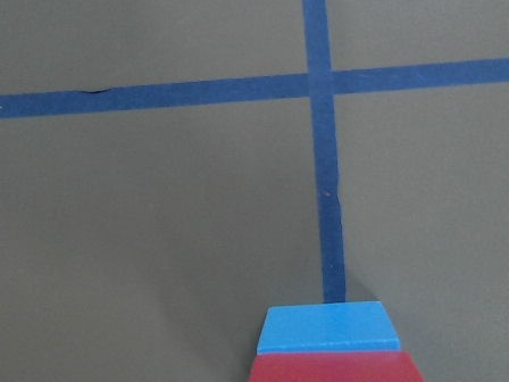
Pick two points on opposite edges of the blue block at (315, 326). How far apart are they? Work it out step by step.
True size ≈ 4.7 cm
Edge pixels: (262, 328), (392, 325)
Apparent size = sqrt((392 - 262)^2 + (328 - 325)^2) = 130 px
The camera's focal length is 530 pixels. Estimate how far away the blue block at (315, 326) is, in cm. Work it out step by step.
Distance from the camera = focal length * true size / apparent size = 530 * 4.7 / 130 = 19.2 cm
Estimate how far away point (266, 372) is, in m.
0.156
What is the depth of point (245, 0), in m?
0.221
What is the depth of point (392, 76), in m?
0.221
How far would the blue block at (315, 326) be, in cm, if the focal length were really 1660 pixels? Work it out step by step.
Distance from the camera = focal length * true size / apparent size = 1660 * 4.7 / 130 = 60.0 cm
